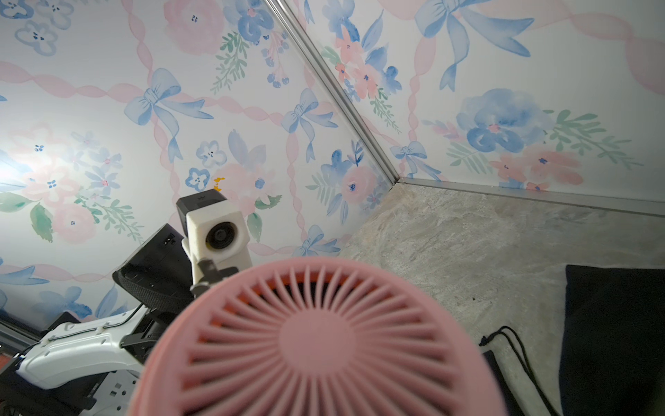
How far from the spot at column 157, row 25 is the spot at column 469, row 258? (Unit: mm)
903
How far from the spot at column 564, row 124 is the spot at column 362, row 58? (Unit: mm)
424
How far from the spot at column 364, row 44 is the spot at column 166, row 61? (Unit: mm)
513
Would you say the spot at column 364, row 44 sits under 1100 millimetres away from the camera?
Yep.
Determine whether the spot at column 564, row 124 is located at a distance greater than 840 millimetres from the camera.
Nope.
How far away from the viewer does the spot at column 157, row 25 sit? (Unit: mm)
594
